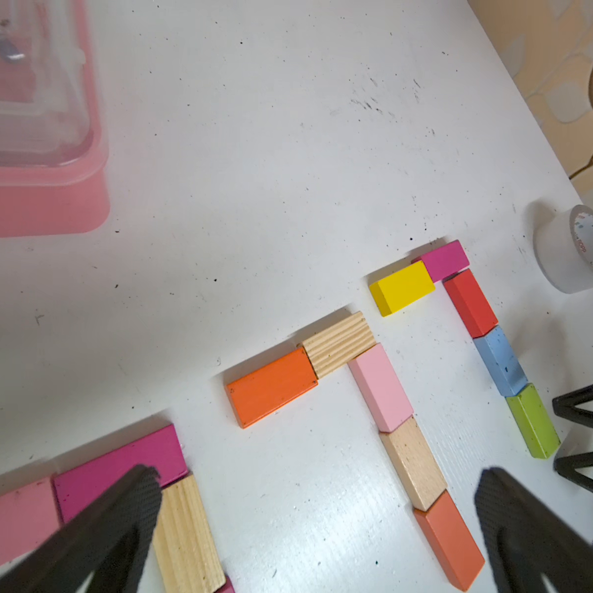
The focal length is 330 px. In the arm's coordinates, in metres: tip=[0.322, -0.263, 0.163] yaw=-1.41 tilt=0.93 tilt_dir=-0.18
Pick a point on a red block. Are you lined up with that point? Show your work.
Red block: pixel (478, 316)
Going straight down, the gripper lands at: (229, 458)
Offset right in the picture ~ 0.229 m
Offset up in the picture ~ 0.118 m
Picture right, in the arm's axes = (cos(yaw), sin(yaw)) = (cos(-1.41), sin(-1.41)) = (0.160, -0.987)
Picture up, in the arm's axes = (-sin(yaw), cos(yaw)) = (0.987, 0.160)
Move = offset right * picture right + offset up * picture up = 0.229 * (0.160, -0.987) + 0.118 * (0.987, 0.160) = (0.153, -0.207) m
New position = tip + move = (0.322, -0.263) + (0.153, -0.207) = (0.475, -0.470) m
Length of the move = sqrt(0.153**2 + (-0.207)**2) = 0.257 m
Lined up (within 0.02 m)? 0.257 >= 0.02, so no
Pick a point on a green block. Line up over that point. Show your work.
Green block: pixel (527, 408)
Going straight down, the gripper lands at: (229, 458)
Offset right in the picture ~ 0.281 m
Offset up in the picture ~ 0.036 m
Picture right, in the arm's axes = (cos(yaw), sin(yaw)) = (cos(-1.41), sin(-1.41)) = (0.160, -0.987)
Picture up, in the arm's axes = (-sin(yaw), cos(yaw)) = (0.987, 0.160)
Move = offset right * picture right + offset up * picture up = 0.281 * (0.160, -0.987) + 0.036 * (0.987, 0.160) = (0.080, -0.272) m
New position = tip + move = (0.322, -0.263) + (0.080, -0.272) = (0.402, -0.535) m
Length of the move = sqrt(0.080**2 + (-0.272)**2) = 0.284 m
Lined up before moving (within 0.02 m)? 0.284 >= 0.02, so no
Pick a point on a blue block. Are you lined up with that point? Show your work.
Blue block: pixel (494, 347)
Going straight down, the gripper lands at: (229, 458)
Offset right in the picture ~ 0.247 m
Offset up in the picture ~ 0.091 m
Picture right, in the arm's axes = (cos(yaw), sin(yaw)) = (cos(-1.41), sin(-1.41)) = (0.160, -0.987)
Picture up, in the arm's axes = (-sin(yaw), cos(yaw)) = (0.987, 0.160)
Move = offset right * picture right + offset up * picture up = 0.247 * (0.160, -0.987) + 0.091 * (0.987, 0.160) = (0.129, -0.229) m
New position = tip + move = (0.322, -0.263) + (0.129, -0.229) = (0.451, -0.492) m
Length of the move = sqrt(0.129**2 + (-0.229)**2) = 0.263 m
Lined up (within 0.02 m)? 0.263 >= 0.02, so no
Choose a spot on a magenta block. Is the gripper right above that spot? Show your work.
Magenta block: pixel (155, 451)
Going straight down, the gripper lands at: (229, 458)
Offset right in the picture ~ -0.045 m
Offset up in the picture ~ 0.005 m
Picture right, in the arm's axes = (cos(yaw), sin(yaw)) = (cos(-1.41), sin(-1.41)) = (0.160, -0.987)
Picture up, in the arm's axes = (-sin(yaw), cos(yaw)) = (0.987, 0.160)
Move = offset right * picture right + offset up * picture up = -0.045 * (0.160, -0.987) + 0.005 * (0.987, 0.160) = (-0.002, 0.045) m
New position = tip + move = (0.322, -0.263) + (-0.002, 0.045) = (0.320, -0.218) m
Length of the move = sqrt((-0.002)**2 + 0.045**2) = 0.045 m
Lined up (within 0.02 m)? 0.045 >= 0.02, so no
